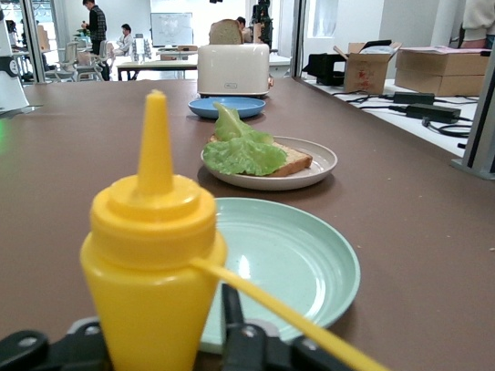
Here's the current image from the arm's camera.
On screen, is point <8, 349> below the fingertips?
Yes
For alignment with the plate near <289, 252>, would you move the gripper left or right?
Right
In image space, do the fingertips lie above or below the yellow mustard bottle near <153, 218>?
Below
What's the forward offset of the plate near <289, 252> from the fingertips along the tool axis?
~15.4 cm
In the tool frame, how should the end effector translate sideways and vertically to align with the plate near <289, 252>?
8.9 cm to the right, 2.9 cm down
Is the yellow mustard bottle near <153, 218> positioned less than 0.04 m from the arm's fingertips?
No
